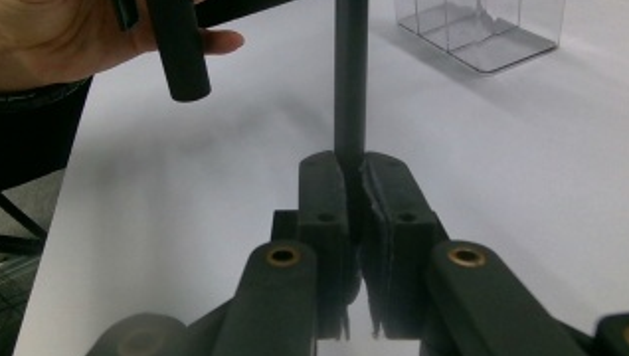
pixel (32, 299) observed depth: 21.7 cm
Euclidean distance pixel (349, 159) to pixel (566, 82): 21.8 cm
real distance pixel (398, 91) to pixel (101, 12): 18.7 cm
